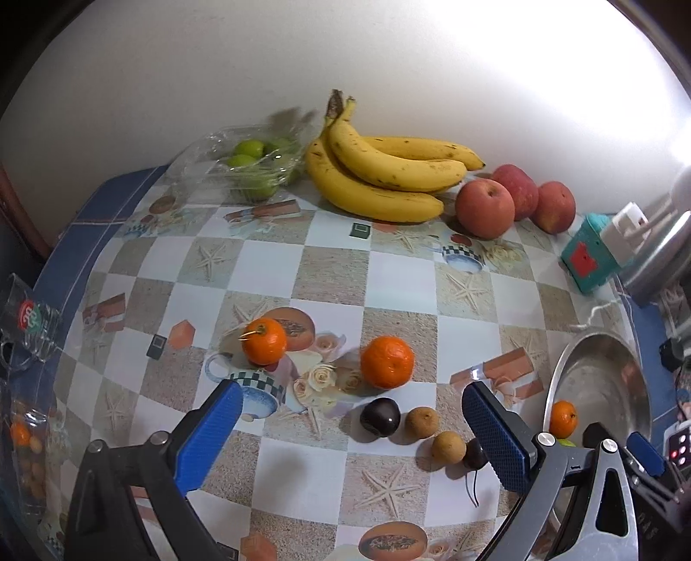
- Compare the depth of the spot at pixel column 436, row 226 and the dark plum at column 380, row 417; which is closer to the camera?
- the dark plum at column 380, row 417
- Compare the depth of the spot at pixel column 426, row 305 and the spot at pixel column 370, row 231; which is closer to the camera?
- the spot at pixel column 426, row 305
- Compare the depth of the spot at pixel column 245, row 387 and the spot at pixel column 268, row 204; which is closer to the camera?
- the spot at pixel column 245, row 387
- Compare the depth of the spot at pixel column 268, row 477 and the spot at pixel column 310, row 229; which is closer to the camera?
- the spot at pixel column 268, row 477
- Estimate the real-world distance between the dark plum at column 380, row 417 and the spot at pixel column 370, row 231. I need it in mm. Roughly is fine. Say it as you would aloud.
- one hundred ninety millimetres
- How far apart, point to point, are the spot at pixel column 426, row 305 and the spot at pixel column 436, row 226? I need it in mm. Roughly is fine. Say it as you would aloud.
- one hundred fourteen millimetres
